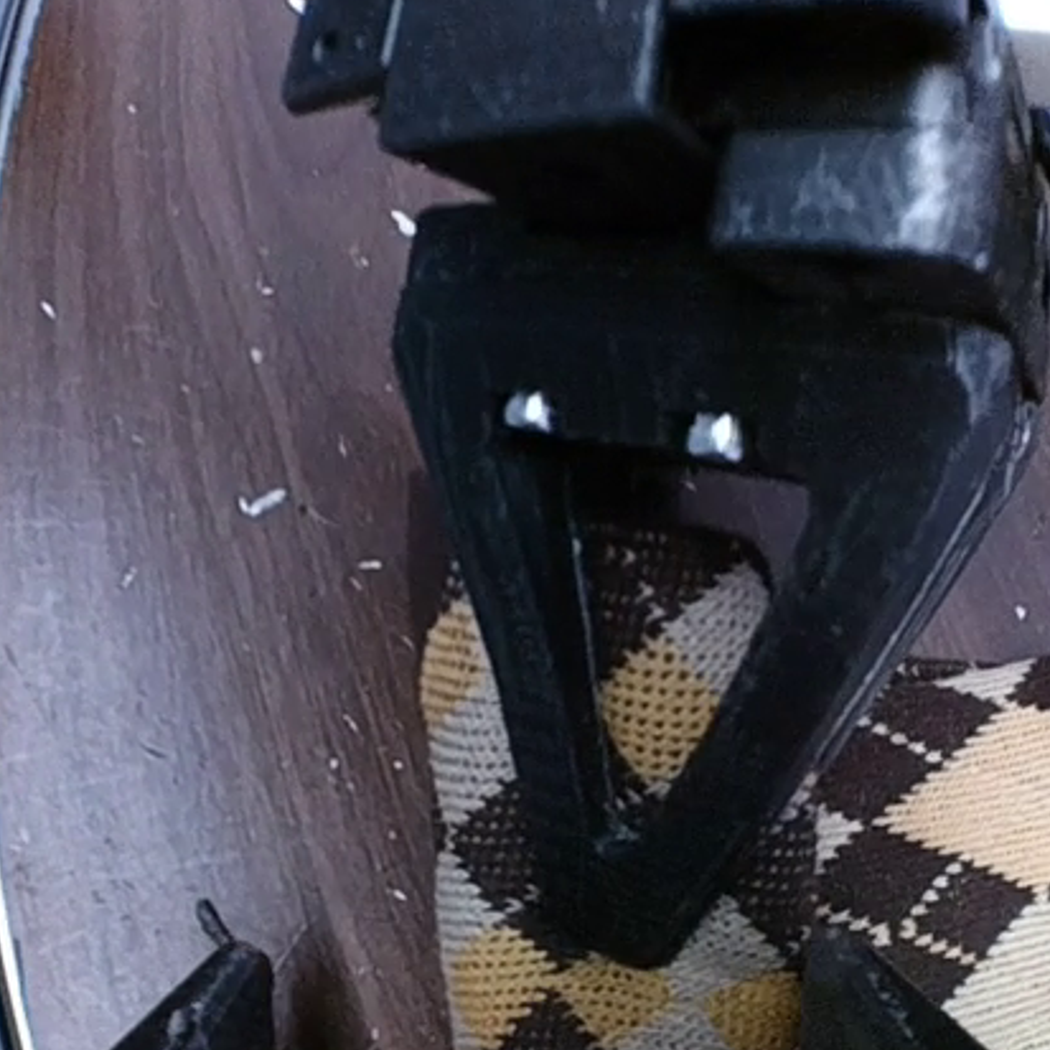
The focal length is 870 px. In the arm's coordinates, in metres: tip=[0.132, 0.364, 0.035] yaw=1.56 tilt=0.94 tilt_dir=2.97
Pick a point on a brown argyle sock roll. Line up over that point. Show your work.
Brown argyle sock roll: at (1028, 827)
Where the gripper would land: (541, 991)
Offset right in the image: about 0.088 m
Offset up in the image: about 0.018 m
Image right, in the arm's axes = (cos(yaw), sin(yaw)) = (cos(1.56), sin(1.56)) = (0.011, 1.000)
Image up, in the arm's axes = (-sin(yaw), cos(yaw)) = (-1.000, 0.011)
Move = offset right * image right + offset up * image up = 0.088 * (0.011, 1.000) + 0.018 * (-1.000, 0.011) = (-0.017, 0.088) m
Target = tip + move = (0.132, 0.364) + (-0.017, 0.088) = (0.115, 0.452) m
Distance to move = sqrt((-0.017)^2 + 0.088^2) = 0.090 m
Lined up before moving (within 0.02 m)? 0.090 >= 0.02, so no
